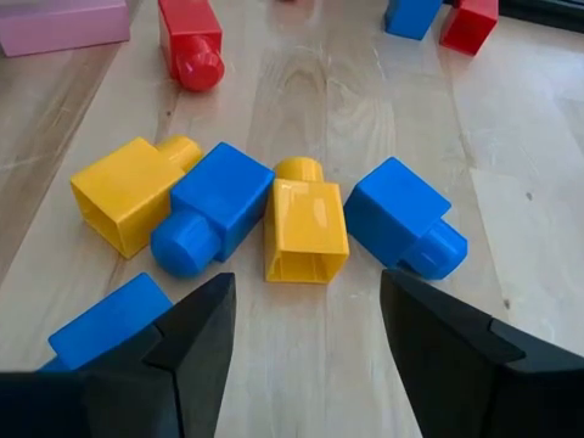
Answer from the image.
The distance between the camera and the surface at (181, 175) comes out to 169 mm.
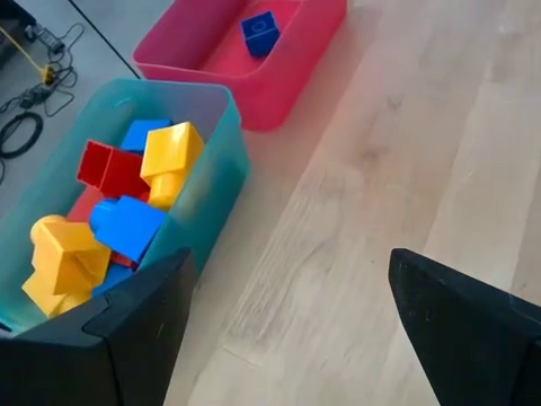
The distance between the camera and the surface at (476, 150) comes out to 242 mm.
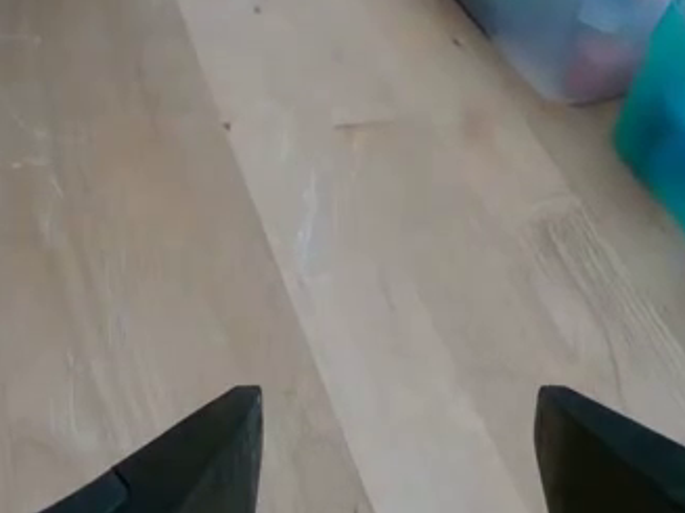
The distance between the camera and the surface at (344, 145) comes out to 289 mm.
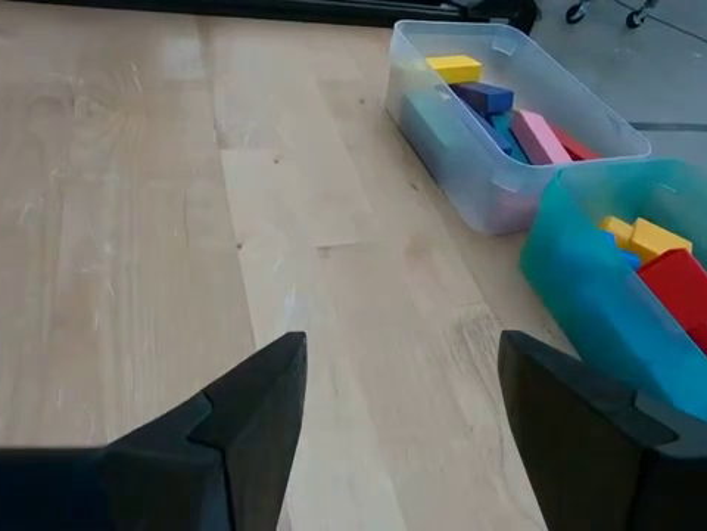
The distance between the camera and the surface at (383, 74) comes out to 451 mm.
